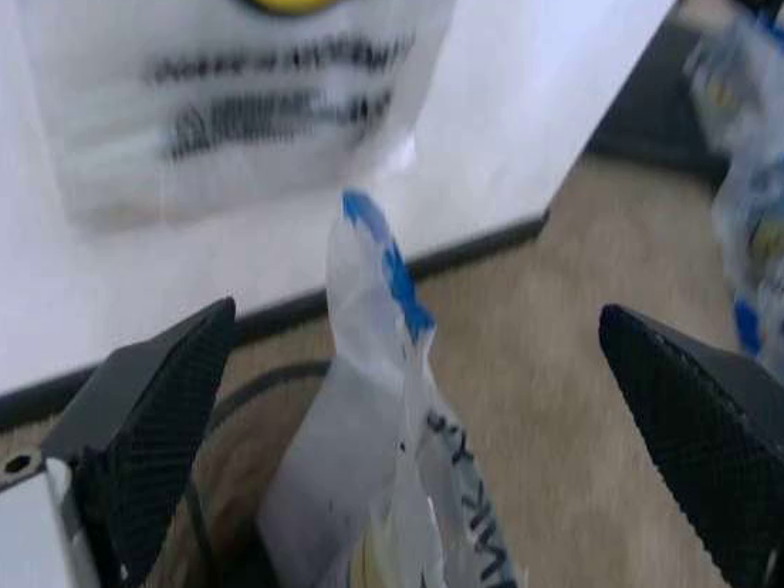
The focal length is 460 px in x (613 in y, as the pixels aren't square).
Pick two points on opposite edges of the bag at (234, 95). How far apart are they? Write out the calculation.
True size ~ 30.1 cm
Edges: (37, 95), (425, 95)
Size in the image = 425 - 37 = 388 px
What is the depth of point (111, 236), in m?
0.379
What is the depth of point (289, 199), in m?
0.457
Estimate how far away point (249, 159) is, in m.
0.369
